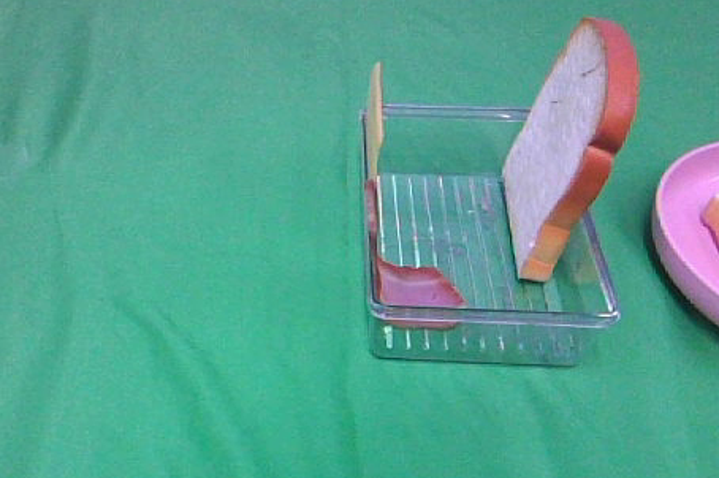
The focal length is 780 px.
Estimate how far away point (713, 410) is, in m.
0.439
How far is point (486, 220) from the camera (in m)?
0.537
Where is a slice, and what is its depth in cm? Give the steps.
Pixel: (556, 170)
Opposite edges: (515, 251), (624, 32)
Size in pixels = sqrt((624 - 515)^2 + (251 - 32)^2) = 245 px
Actual size: about 13.8 cm
Distance = focal length * actual size / size in pixels = 780 * 13.8 / 245 = 43.9 cm
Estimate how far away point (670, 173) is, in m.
0.524
